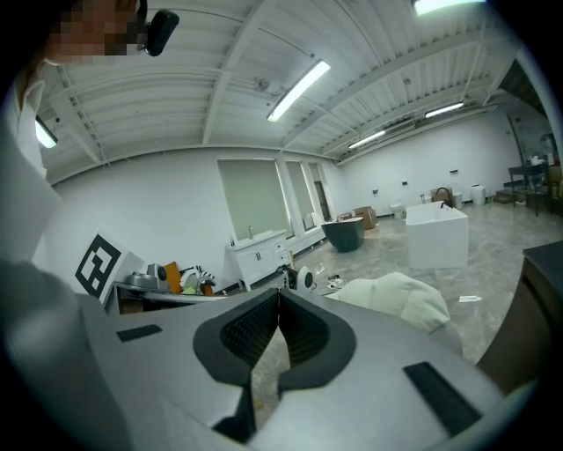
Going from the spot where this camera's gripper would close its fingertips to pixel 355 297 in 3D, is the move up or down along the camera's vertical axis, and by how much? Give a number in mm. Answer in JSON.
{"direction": "down", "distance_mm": 423}

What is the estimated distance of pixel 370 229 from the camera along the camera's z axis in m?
3.445

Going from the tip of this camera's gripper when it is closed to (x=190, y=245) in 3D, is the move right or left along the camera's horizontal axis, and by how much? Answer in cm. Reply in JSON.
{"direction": "left", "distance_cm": 145.8}

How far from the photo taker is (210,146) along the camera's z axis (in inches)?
85.15

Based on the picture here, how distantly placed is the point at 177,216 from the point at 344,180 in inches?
220.01

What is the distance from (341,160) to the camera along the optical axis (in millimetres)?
4660

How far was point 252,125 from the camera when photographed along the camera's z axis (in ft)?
7.347

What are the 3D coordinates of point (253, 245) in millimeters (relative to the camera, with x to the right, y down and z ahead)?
(-403, 328, 2136)

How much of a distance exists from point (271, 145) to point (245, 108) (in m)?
1.223

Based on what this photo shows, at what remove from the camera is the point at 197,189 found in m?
2.148

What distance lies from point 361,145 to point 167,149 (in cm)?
542.1

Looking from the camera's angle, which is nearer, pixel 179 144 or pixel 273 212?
pixel 179 144

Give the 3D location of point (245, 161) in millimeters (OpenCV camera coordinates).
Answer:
(-743, -1437, 2828)

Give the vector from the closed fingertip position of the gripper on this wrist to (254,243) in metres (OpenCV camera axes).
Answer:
(-0.383, 0.247, 2.036)

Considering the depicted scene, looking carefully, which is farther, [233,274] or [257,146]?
[257,146]

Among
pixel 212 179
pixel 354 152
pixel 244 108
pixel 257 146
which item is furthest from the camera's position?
pixel 354 152

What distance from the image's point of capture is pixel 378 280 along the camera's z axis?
27.70 inches

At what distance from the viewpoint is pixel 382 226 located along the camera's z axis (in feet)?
10.832

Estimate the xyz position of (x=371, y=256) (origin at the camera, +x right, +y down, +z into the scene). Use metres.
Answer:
(1.581, 0.539, 1.983)

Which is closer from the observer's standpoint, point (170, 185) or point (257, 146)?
point (170, 185)

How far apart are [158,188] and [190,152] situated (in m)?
0.878

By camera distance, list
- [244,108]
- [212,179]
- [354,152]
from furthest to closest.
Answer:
[354,152] > [212,179] > [244,108]

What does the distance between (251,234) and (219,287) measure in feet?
3.753

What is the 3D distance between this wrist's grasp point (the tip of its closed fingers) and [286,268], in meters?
1.622

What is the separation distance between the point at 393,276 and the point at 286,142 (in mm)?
3361

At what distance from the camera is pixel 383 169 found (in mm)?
3684

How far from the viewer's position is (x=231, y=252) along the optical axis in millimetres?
2222
